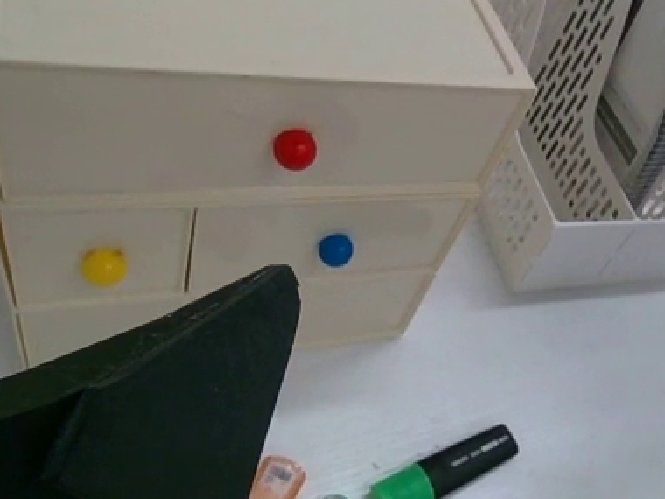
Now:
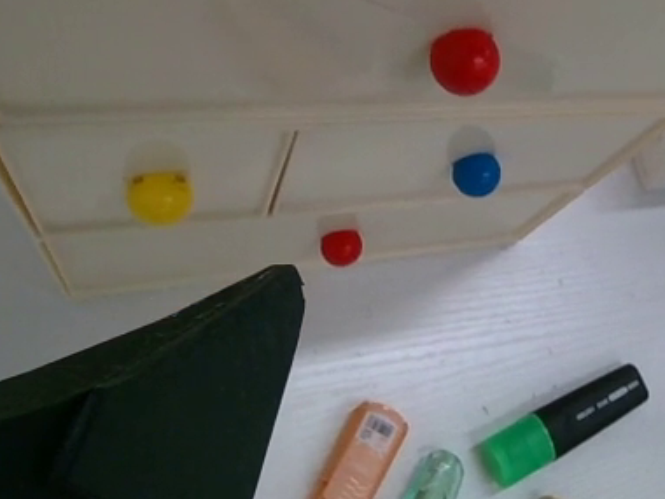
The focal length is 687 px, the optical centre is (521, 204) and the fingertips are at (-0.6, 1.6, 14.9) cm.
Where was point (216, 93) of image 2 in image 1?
[140, 179]
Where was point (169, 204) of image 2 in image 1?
[110, 271]
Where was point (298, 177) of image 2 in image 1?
[202, 251]
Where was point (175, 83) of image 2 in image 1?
[115, 171]
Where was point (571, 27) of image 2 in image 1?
[363, 126]
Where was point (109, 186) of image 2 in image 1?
[69, 258]
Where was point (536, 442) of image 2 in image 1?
[418, 487]
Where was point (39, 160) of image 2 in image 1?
[26, 234]
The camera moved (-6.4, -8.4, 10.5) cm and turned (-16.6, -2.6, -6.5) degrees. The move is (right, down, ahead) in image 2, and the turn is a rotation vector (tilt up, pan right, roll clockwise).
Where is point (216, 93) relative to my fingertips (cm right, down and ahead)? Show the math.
In image 1: (140, 179)
Lens distortion: small
Corrected for the turn = (140, 179) rotated by (16.6, 2.6, 6.5) degrees = (174, -69)
Parallax in y = -69 − 93 = -162 px
Pixels from centre = -69 − 204 = -273 px
Depth = (focal length × move down − pixels from centre × move ahead) ÷ parallax = (687 × (-8.4) − (-273) × 10.5) ÷ (-162) = (-5770.8 − (-2866.5)) ÷ (-162) = -2904.3 ÷ (-162) = 17.9 cm
Right of the camera = (x − centre x) × depth ÷ focal length = (216 − 521) × 17.9 ÷ 687 = -7.9 cm
Down from the camera = (y − centre y) × depth ÷ focal length = (93 − 204) × 17.9 ÷ 687 = -2.9 cm
Offset = (right, down, depth) − fingertips = (-7.9, -2.9, 17.9) − (-0.6, 1.6, 14.9) = (-7.3, -4.5, 3.0) cm
Is that point where the fingertips would close? no
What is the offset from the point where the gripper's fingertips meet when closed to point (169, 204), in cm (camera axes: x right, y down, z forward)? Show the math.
In image 1: (110, 271)
Lens distortion: small
Corrected for the turn = (110, 271) rotated by (16.6, 2.6, 6.5) degrees = (149, 26)
Parallax in y = 26 − 204 = -178 px
Pixels from centre = 26 − 204 = -178 px
Depth = (focal length × move down − pixels from centre × move ahead) ÷ parallax = (687 × (-8.4) − (-178) × 10.5) ÷ (-178) = (-5770.8 − (-1869)) ÷ (-178) = -3901.8 ÷ (-178) = 21.9 cm
Right of the camera = (x − centre x) × depth ÷ focal length = (169 − 521) × 21.9 ÷ 687 = -11.2 cm
Down from the camera = (y − centre y) × depth ÷ focal length = (204 − 204) × 21.9 ÷ 687 = 0.0 cm
Offset = (right, down, depth) − fingertips = (-11.2, 0.0, 21.9) − (-0.6, 1.6, 14.9) = (-10.6, -1.6, 7.0) cm
Is that point where the fingertips would close? no
